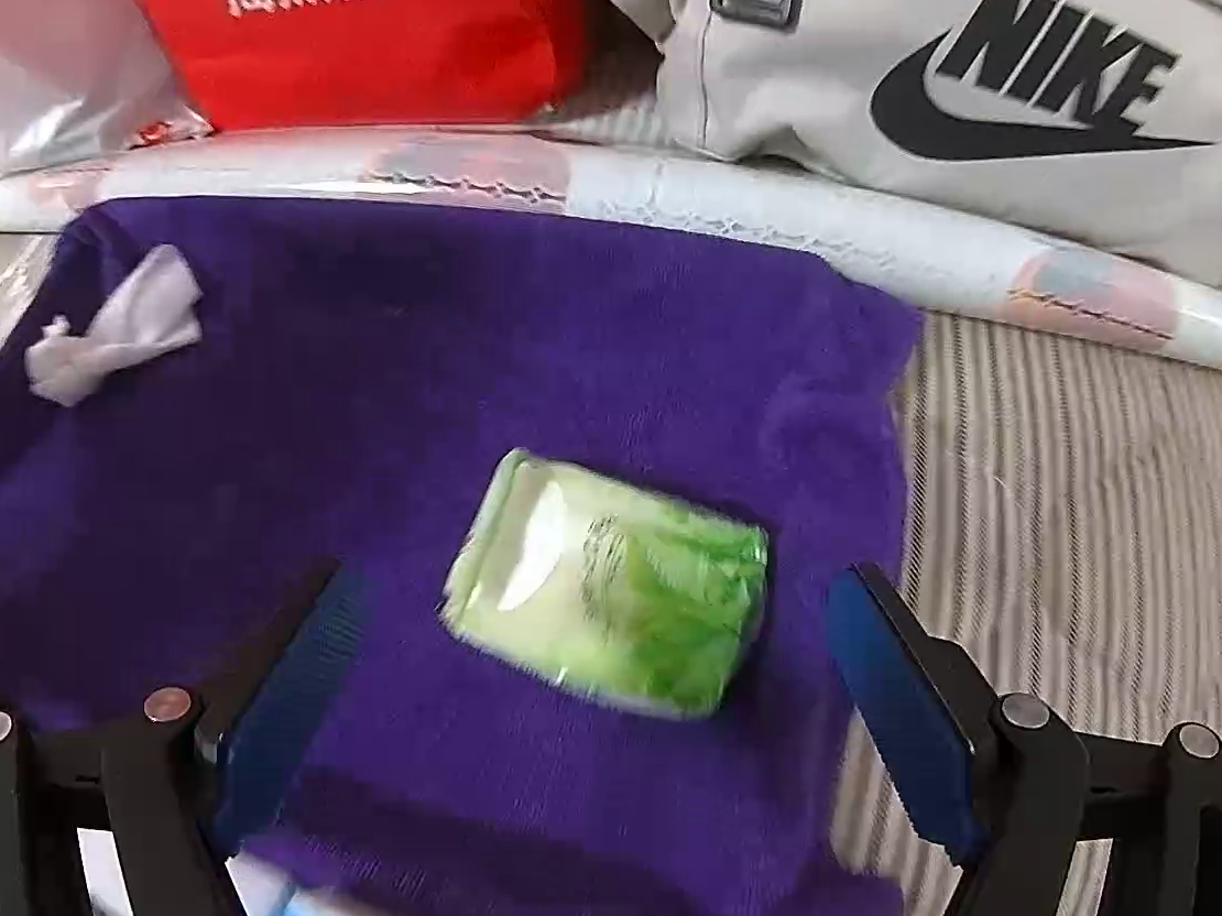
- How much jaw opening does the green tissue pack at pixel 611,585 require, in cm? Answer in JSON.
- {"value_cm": 5.6}
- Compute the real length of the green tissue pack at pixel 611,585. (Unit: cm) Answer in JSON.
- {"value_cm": 7.9}
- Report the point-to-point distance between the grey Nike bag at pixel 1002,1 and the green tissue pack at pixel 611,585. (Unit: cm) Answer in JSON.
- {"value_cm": 22.1}
